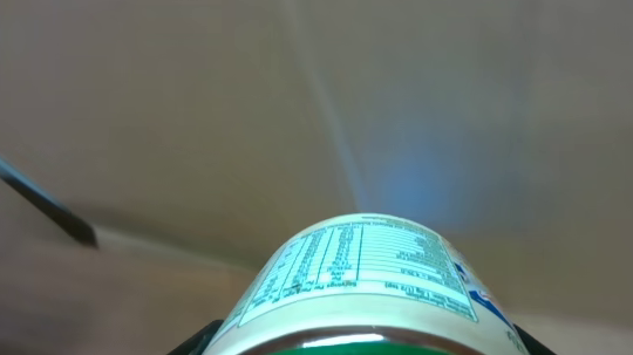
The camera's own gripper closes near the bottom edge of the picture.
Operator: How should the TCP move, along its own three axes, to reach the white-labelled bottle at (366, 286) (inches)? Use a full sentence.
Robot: The TCP reaches the white-labelled bottle at (366, 286) after a tool-frame translation of 0.0 inches to the left, 1.1 inches up and 0.5 inches back.
